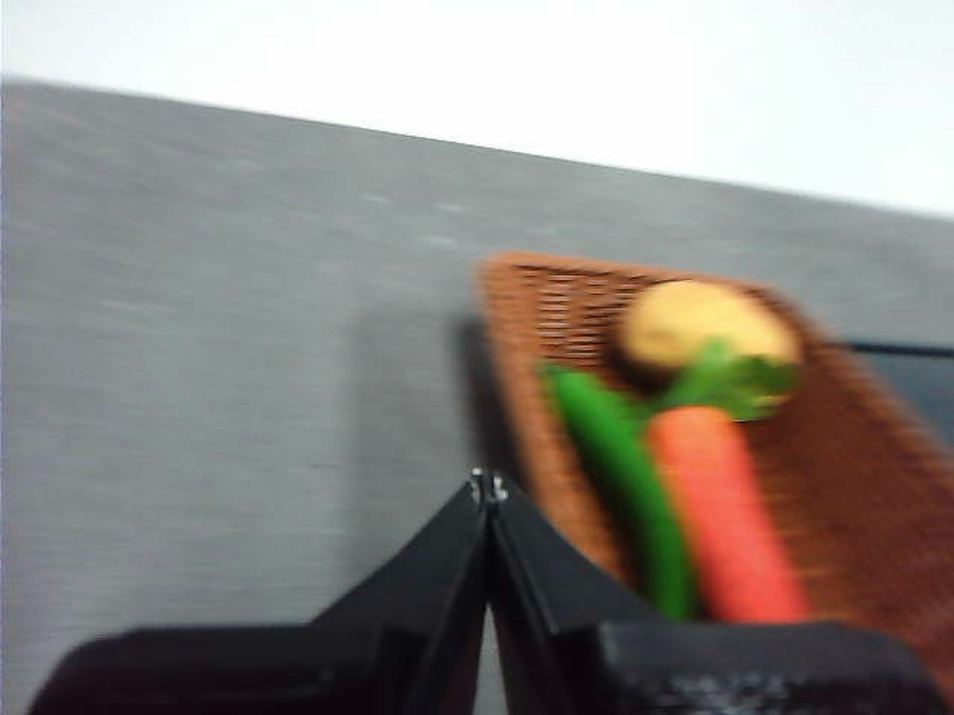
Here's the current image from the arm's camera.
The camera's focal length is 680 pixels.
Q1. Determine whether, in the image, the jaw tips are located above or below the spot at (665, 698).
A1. The jaw tips appear above the spot at (665, 698) in the image.

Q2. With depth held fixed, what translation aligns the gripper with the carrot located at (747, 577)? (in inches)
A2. 3.8 inches to the right and 3.7 inches down, roughly.

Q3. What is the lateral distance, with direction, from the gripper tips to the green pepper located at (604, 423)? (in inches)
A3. 2.0 inches to the right or so.

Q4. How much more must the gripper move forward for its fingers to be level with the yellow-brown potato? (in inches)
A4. About 8.6 inches along the axis.

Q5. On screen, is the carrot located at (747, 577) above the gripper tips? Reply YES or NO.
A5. NO.

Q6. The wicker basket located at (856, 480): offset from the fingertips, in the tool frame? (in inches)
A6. The fingertips will meet the wicker basket located at (856, 480) after a gripper-frame move of 6.7 inches to the right, 3.6 inches down and 6.3 inches forward.

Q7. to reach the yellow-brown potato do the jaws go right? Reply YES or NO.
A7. YES

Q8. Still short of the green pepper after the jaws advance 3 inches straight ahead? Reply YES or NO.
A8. YES

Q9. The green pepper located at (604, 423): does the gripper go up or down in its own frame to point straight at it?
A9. To aim directly at the green pepper located at (604, 423), the end effector must shift, in its own frame, down.

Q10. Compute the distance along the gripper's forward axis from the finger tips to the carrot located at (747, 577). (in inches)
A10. 3.7 inches more.

